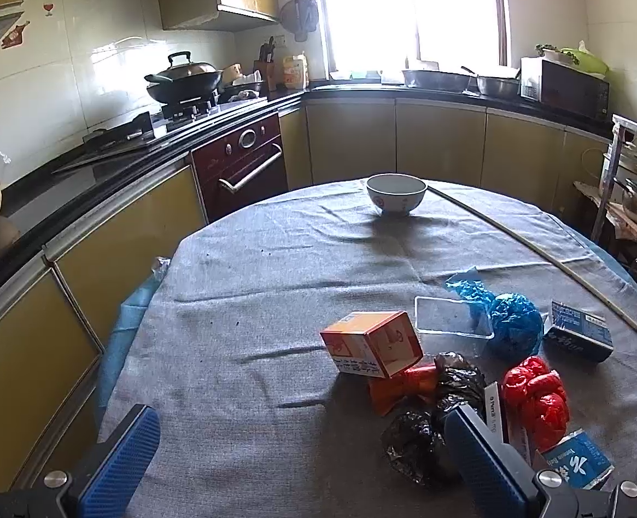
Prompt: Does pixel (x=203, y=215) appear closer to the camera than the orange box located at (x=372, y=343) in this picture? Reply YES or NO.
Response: NO

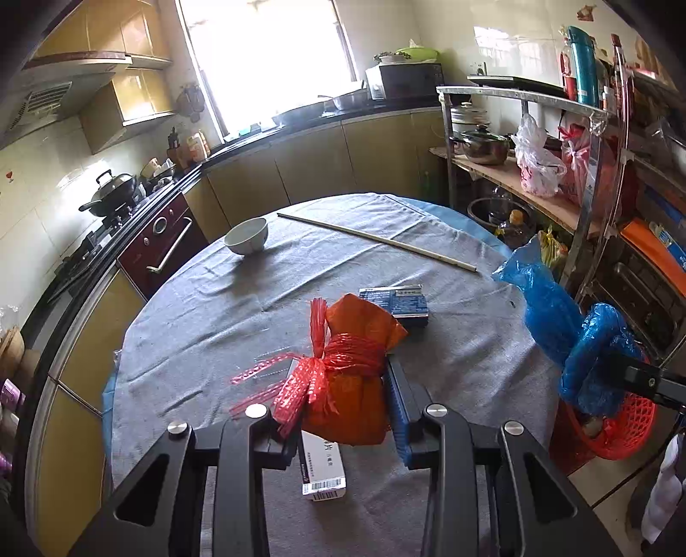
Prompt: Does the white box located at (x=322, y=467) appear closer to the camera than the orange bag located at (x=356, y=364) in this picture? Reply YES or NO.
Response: NO

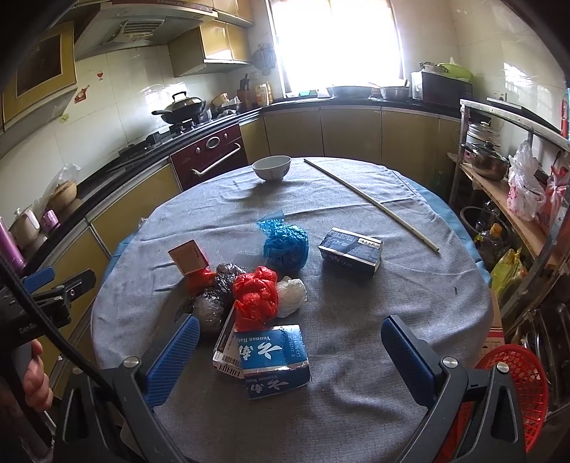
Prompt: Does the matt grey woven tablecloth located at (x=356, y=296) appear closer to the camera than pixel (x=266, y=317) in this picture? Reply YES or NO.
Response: NO

